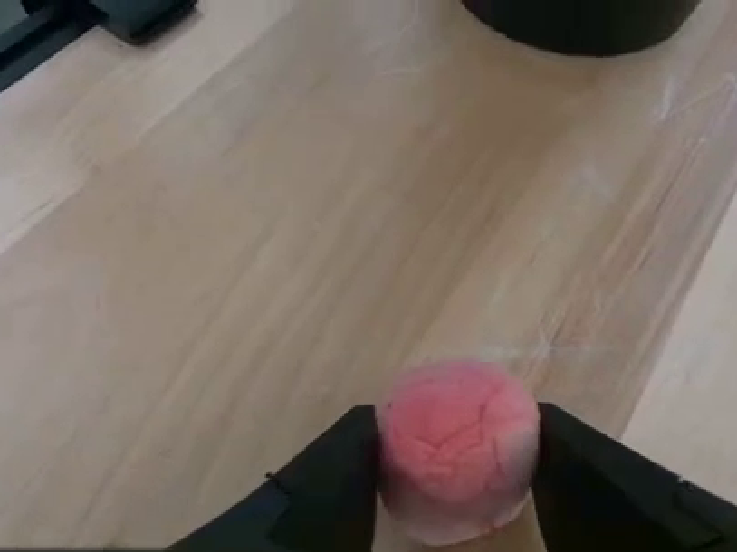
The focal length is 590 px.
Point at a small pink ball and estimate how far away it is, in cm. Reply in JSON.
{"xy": [459, 408], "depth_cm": 9.4}
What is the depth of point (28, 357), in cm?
12.3
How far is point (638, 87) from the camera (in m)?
0.168
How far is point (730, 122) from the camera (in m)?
0.163
